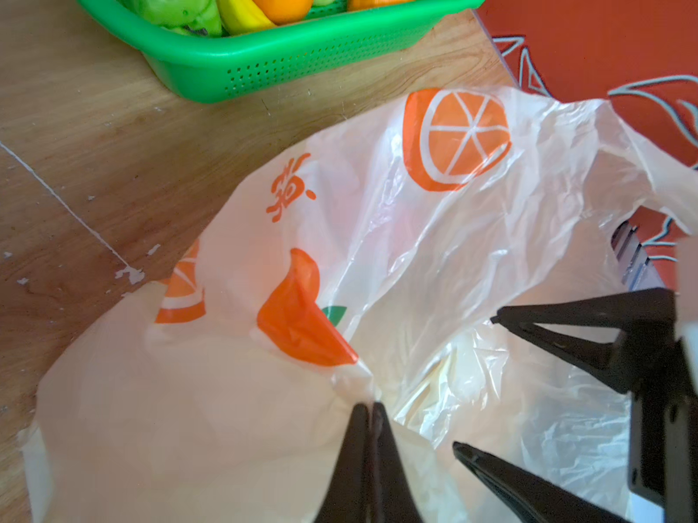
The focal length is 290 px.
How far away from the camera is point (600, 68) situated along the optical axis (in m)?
0.420

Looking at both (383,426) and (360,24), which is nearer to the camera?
(383,426)

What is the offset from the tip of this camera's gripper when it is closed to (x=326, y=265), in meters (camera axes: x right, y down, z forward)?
(-0.013, -0.047, 0.017)

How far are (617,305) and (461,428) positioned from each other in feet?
0.636

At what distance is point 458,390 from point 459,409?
0.054 feet

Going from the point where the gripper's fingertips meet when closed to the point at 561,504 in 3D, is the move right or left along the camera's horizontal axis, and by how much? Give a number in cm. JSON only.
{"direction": "right", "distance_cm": 7.4}

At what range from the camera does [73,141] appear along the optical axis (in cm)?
22.4

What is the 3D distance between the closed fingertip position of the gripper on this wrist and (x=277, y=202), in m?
0.082

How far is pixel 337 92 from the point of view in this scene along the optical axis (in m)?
0.318

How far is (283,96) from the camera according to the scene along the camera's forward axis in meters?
0.292

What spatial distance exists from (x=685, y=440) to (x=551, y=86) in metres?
0.561

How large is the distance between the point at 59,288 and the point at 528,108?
302 millimetres

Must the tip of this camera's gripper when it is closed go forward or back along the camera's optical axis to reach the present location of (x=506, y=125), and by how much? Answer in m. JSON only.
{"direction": "forward", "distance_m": 0.032}

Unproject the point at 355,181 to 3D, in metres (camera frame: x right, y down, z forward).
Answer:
(0.003, -0.030, 0.118)

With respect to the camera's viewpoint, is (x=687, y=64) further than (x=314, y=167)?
Yes

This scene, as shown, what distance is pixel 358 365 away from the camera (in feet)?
0.323

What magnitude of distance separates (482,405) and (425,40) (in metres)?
0.427

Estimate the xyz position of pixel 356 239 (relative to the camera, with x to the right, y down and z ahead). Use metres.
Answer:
(0.003, -0.008, 0.116)

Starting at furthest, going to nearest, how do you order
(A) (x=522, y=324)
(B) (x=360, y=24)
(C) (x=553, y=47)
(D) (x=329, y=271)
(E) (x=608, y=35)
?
(C) (x=553, y=47), (E) (x=608, y=35), (B) (x=360, y=24), (A) (x=522, y=324), (D) (x=329, y=271)

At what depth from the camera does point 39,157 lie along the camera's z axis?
0.216 metres

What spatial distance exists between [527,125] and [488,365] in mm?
235

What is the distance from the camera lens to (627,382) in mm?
159

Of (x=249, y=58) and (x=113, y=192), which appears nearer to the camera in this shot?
(x=249, y=58)

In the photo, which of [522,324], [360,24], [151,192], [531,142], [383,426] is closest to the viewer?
[383,426]

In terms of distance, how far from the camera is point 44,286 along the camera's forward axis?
206 millimetres

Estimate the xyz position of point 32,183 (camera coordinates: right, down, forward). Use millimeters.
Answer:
(-215, -50, 213)

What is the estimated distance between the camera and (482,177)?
5.25 inches
